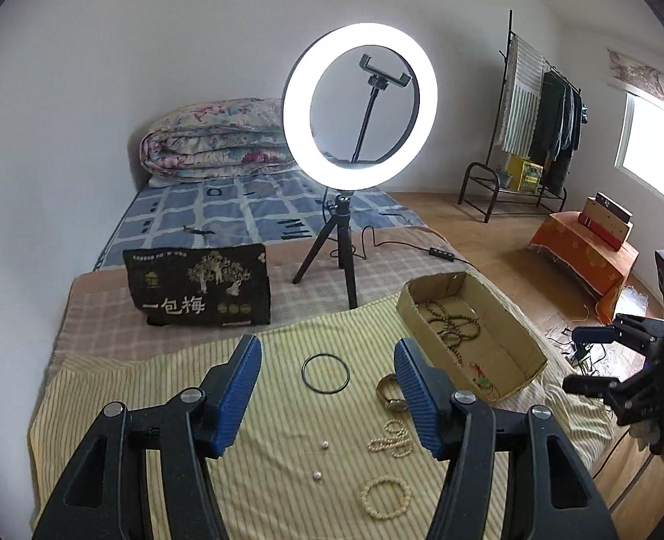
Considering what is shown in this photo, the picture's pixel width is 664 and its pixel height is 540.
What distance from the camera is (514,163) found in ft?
5.90

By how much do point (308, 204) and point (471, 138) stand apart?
5.988ft

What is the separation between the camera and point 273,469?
10.24 inches

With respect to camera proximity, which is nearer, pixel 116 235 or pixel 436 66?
pixel 116 235

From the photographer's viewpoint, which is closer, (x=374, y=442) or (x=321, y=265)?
(x=374, y=442)

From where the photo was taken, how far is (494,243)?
1538mm

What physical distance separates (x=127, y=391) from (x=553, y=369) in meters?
0.74

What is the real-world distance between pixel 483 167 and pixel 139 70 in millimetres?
2160

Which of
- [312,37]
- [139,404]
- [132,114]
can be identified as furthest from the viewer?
[312,37]

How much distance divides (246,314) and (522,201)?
299.7 cm

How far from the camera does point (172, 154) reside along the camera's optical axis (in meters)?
0.91

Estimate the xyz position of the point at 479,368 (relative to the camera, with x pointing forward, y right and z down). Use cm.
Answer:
(39.5, 24.6, 16.2)

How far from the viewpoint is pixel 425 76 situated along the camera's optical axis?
1.063ft

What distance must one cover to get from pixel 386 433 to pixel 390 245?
0.48m

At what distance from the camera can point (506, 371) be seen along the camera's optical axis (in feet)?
1.28

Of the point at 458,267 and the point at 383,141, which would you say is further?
the point at 383,141

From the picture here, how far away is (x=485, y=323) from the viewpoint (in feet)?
1.56

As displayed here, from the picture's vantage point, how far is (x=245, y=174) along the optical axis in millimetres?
1104

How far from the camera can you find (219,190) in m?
0.96

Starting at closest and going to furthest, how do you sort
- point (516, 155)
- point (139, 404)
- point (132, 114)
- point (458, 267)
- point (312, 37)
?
point (139, 404) → point (458, 267) → point (132, 114) → point (312, 37) → point (516, 155)

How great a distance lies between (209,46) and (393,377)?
5.315 ft

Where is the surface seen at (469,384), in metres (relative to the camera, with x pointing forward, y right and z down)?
(0.316, 0.183, 0.152)

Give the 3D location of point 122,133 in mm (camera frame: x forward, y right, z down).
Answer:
(702, -755, -496)
